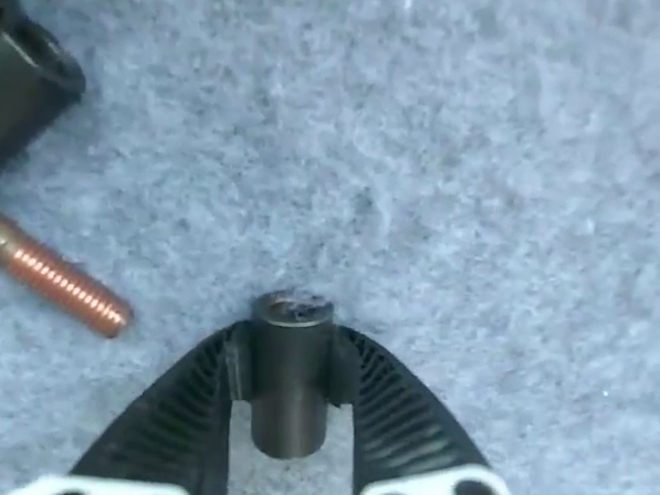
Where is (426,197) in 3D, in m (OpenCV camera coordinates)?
(0.023, -0.012, 0.120)

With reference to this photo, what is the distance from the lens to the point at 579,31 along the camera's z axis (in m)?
0.106

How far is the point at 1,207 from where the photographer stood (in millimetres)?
119

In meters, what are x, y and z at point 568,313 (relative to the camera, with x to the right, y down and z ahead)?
(0.064, 0.018, 0.132)

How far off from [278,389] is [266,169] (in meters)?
0.051

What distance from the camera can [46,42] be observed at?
9.7 cm

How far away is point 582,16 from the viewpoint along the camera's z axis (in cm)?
10.5

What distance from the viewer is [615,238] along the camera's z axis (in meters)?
0.124

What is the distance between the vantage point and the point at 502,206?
0.397 feet

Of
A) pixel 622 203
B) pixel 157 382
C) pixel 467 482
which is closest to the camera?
pixel 467 482

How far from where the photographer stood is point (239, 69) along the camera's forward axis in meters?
0.109

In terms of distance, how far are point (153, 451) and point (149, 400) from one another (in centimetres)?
1.2

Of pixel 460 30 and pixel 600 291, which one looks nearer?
pixel 460 30

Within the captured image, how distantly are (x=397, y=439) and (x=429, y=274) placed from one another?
0.050m

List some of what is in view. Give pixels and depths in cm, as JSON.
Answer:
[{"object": "short black sleeve", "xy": [290, 412], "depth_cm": 11.6}, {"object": "copper bolt", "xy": [59, 287], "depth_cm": 11.5}]

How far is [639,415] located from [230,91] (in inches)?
5.64

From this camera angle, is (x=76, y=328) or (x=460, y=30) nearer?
(x=460, y=30)

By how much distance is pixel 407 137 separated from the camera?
0.115 meters
